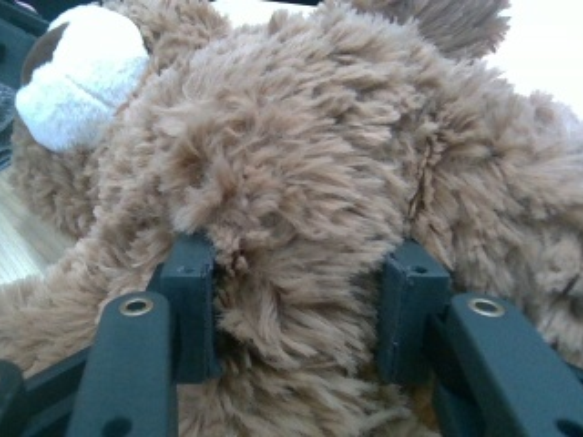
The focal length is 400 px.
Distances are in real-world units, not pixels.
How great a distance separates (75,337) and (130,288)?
0.059 ft

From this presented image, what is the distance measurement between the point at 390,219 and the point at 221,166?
0.04m

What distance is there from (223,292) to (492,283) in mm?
56

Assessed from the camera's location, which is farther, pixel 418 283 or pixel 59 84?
pixel 59 84

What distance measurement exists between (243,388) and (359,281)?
32mm

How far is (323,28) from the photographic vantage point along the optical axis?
95 mm

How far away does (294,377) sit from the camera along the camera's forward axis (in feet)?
0.26

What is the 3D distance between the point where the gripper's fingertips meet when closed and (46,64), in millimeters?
128

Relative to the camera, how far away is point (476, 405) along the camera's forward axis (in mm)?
65

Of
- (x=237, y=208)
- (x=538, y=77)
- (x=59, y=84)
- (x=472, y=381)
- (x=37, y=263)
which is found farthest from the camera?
(x=538, y=77)

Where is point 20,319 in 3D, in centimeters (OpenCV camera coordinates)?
(-6.6, 2.5, 9.1)

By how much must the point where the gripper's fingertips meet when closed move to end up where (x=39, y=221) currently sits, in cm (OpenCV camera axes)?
(-15.6, -0.5, 12.0)

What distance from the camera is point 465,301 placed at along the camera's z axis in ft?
0.24

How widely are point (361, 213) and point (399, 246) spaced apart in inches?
0.44

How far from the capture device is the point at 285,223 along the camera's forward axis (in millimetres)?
82

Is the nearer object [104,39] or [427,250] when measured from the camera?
[427,250]

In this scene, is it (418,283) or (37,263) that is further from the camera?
(37,263)

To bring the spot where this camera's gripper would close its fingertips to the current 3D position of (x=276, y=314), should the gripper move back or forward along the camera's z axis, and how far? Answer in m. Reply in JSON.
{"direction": "back", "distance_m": 0.032}

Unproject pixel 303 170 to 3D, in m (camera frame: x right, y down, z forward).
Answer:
(0.002, -0.010, 0.083)

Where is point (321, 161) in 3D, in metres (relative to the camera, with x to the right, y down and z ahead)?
(0.006, -0.012, 0.084)

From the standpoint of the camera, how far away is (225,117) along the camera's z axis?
0.280 feet

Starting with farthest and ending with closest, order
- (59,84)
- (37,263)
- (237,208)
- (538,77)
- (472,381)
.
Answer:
(538,77) → (37,263) → (59,84) → (237,208) → (472,381)

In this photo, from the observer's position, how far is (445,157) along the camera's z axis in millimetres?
91

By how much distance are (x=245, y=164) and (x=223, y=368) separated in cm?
4.3

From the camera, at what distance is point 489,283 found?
0.286 feet

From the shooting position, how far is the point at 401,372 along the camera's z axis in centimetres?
7.9

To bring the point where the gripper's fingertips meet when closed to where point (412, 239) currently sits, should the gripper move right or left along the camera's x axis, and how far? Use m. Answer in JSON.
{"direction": "right", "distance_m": 0.029}
